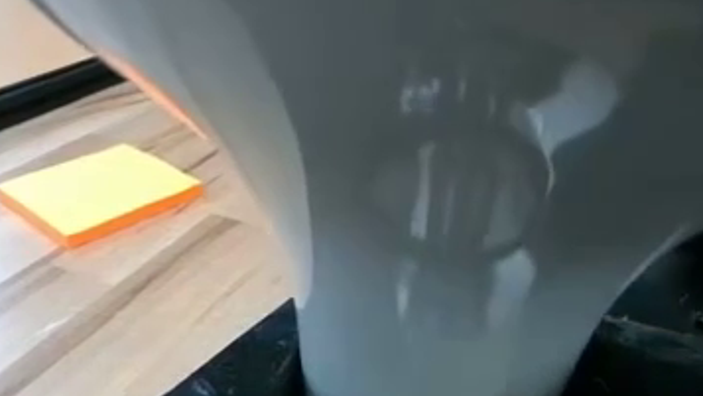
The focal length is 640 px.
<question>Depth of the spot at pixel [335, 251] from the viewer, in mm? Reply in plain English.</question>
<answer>From the lens, the spot at pixel [335, 251] is about 62 millimeters away.</answer>
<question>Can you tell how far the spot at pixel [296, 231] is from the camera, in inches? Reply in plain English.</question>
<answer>From the viewpoint of this photo, the spot at pixel [296, 231] is 2.5 inches away.</answer>
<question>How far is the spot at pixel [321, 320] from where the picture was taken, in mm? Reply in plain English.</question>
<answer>In camera coordinates, the spot at pixel [321, 320] has a depth of 68 millimeters.</answer>
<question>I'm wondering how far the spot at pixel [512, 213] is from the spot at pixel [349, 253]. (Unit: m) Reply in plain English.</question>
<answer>The distance separating the spot at pixel [349, 253] and the spot at pixel [512, 213] is roughly 0.016 meters.</answer>
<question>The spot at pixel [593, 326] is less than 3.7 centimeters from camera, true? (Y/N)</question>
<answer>N</answer>
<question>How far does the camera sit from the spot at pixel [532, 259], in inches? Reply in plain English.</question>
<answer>The distance between the lens and the spot at pixel [532, 259] is 2.4 inches.</answer>
